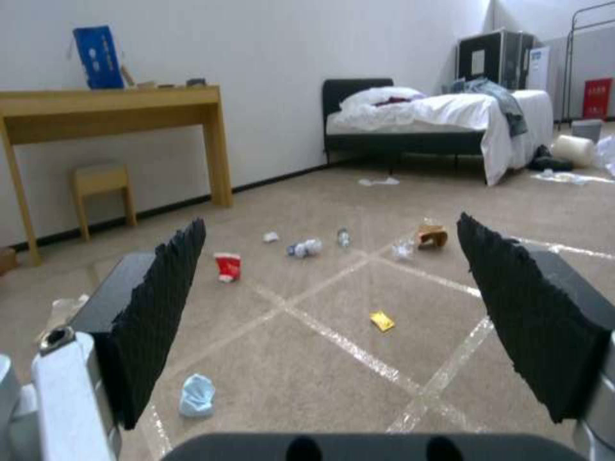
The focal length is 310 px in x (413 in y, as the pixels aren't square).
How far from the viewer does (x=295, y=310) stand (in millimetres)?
1219

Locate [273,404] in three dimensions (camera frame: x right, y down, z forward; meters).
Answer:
(-0.095, 0.348, 0.830)

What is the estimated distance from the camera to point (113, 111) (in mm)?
2285

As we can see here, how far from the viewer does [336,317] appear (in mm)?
1148

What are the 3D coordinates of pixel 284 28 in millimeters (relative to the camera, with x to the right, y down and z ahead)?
(-265, -1670, 3407)

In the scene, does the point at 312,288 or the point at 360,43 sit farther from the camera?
the point at 360,43

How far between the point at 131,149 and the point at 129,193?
1.172 ft

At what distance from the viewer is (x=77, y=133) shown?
7.594 ft

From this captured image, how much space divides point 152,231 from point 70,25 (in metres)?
1.26

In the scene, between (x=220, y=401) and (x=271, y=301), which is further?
(x=271, y=301)

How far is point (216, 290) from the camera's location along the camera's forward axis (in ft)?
4.67

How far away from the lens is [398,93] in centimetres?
382.3

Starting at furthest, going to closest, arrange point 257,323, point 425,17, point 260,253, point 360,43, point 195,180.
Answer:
point 425,17 → point 360,43 → point 195,180 → point 260,253 → point 257,323

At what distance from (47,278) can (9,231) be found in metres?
0.77

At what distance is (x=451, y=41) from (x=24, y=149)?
6130mm

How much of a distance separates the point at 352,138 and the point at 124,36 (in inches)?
91.13

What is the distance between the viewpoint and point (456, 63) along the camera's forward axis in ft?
19.15

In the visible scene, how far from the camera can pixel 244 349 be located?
3.422 ft

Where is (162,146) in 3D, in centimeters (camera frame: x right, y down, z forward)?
(-130.6, -57.0, 276.8)

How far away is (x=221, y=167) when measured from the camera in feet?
8.86

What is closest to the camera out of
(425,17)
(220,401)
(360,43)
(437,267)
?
(220,401)

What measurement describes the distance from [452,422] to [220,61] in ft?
9.82

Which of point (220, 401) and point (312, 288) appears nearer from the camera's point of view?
point (220, 401)
